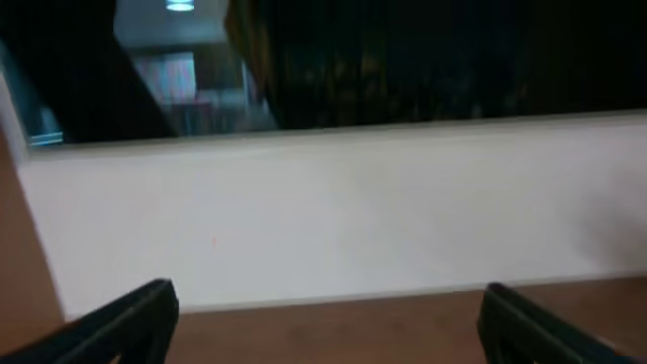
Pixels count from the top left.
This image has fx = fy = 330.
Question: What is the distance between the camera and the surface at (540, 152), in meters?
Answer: ~0.687 meters

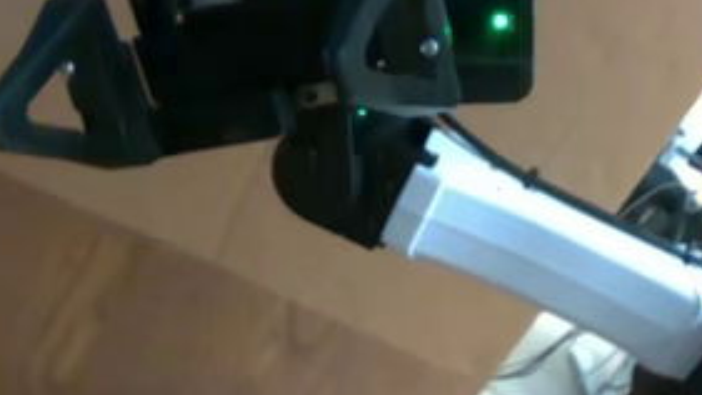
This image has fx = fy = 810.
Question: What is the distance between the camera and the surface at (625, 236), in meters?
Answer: ~0.428 meters

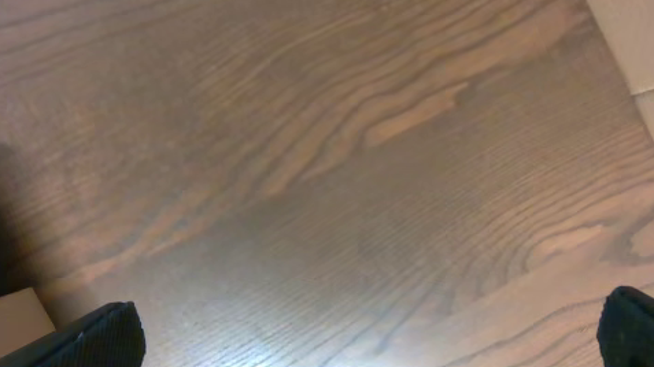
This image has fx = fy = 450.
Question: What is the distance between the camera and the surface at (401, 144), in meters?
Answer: ~0.426 meters

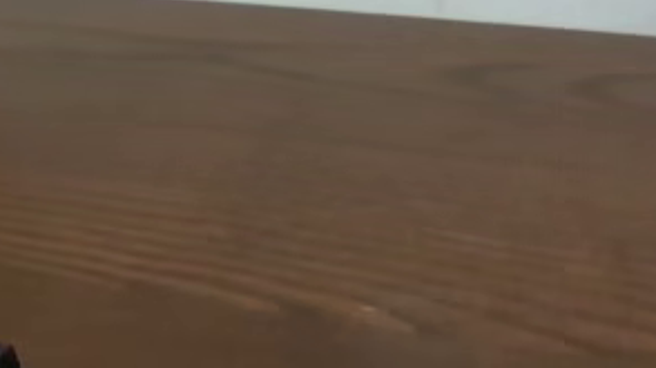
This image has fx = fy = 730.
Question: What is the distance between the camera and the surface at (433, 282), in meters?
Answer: ~0.350 meters

